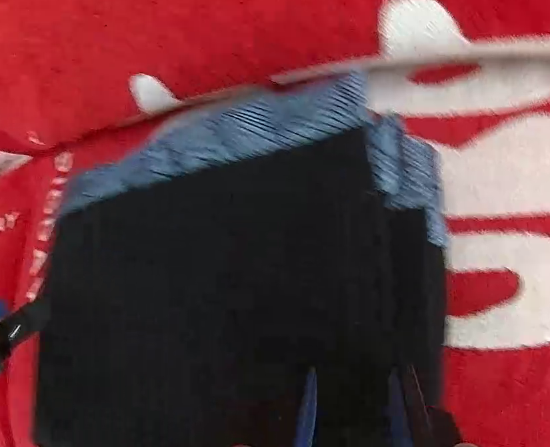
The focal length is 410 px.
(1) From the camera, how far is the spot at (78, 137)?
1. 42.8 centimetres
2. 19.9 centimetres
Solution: 1. 42.8 centimetres
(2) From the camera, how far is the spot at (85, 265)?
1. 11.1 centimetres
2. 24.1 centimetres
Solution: 2. 24.1 centimetres
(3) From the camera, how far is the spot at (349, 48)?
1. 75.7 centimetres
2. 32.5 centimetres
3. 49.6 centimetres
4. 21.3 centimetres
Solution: 4. 21.3 centimetres
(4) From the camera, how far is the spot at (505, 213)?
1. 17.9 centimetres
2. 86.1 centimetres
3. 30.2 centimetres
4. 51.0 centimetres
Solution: 1. 17.9 centimetres
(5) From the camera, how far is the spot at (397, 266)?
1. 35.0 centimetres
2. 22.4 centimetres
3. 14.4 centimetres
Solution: 3. 14.4 centimetres
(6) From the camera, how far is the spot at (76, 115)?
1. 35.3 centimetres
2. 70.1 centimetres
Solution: 1. 35.3 centimetres
